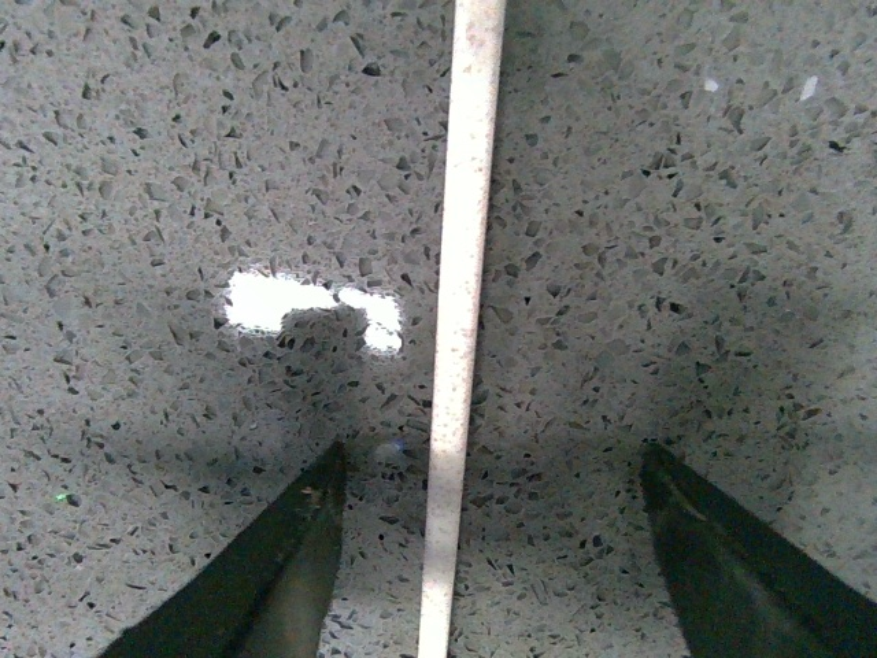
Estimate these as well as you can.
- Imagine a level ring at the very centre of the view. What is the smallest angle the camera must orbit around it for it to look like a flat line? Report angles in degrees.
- about 75 deg
